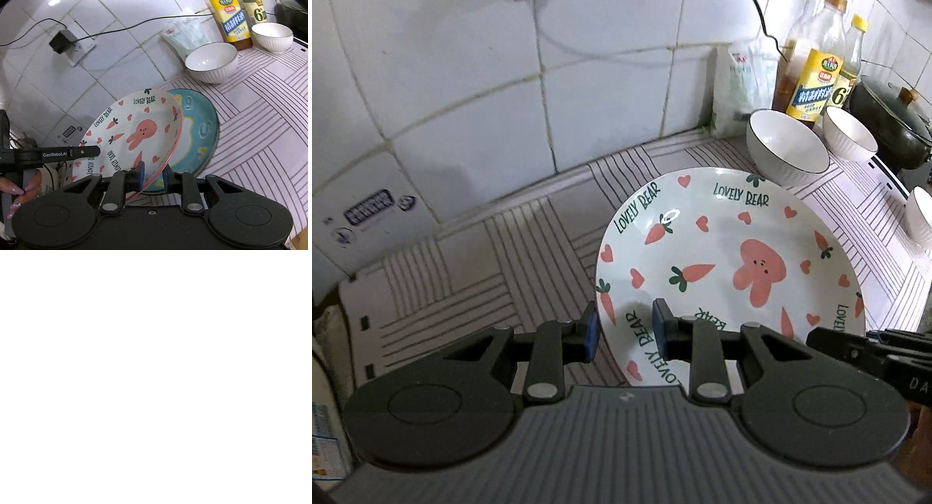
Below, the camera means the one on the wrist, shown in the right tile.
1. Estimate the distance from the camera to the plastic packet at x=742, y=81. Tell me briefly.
It's roughly 0.298 m from the lens.
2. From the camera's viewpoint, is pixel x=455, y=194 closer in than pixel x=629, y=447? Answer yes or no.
no
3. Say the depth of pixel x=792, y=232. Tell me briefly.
Maybe 0.204 m.
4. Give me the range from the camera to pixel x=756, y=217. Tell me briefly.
About 0.212 m from the camera.
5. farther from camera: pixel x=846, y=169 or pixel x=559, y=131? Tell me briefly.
Farther: pixel x=846, y=169
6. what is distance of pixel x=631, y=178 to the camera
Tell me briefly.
It's roughly 0.323 m from the lens.
